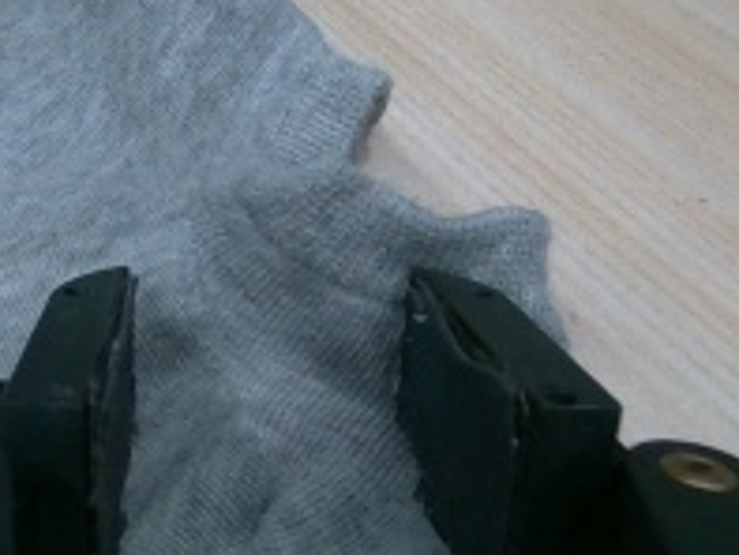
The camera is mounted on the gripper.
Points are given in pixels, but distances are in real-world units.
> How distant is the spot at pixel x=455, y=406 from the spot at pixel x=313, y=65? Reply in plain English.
The direct distance between the spot at pixel x=313, y=65 and the spot at pixel x=455, y=406 works out to 49 mm.
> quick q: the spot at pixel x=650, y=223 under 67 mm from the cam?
No
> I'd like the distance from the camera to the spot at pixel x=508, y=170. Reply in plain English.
The spot at pixel x=508, y=170 sits 140 mm from the camera.
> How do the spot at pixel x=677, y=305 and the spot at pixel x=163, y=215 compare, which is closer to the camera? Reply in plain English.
Comparing the spot at pixel x=677, y=305 with the spot at pixel x=163, y=215, the nearer to the camera is the spot at pixel x=163, y=215.
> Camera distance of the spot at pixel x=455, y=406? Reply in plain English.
The range from the camera to the spot at pixel x=455, y=406 is 82 mm.
